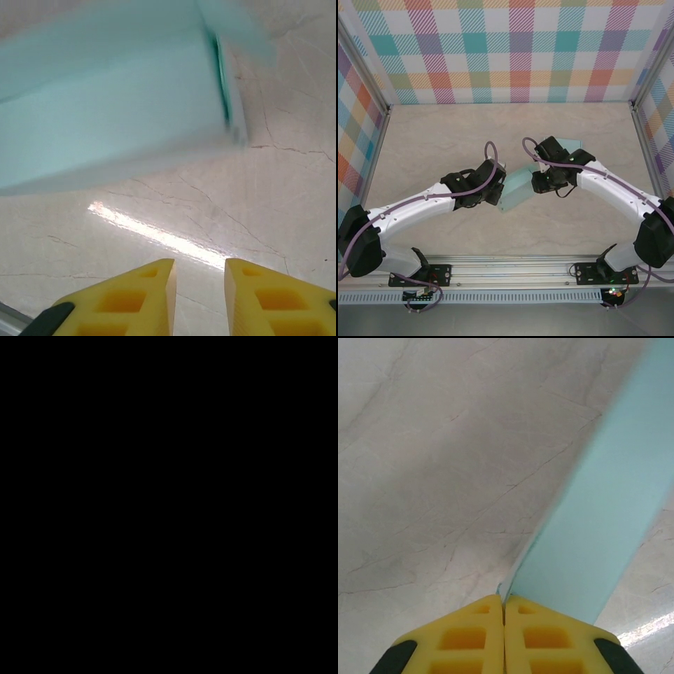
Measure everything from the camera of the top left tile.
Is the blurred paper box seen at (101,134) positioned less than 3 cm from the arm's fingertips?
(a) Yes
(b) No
(b)
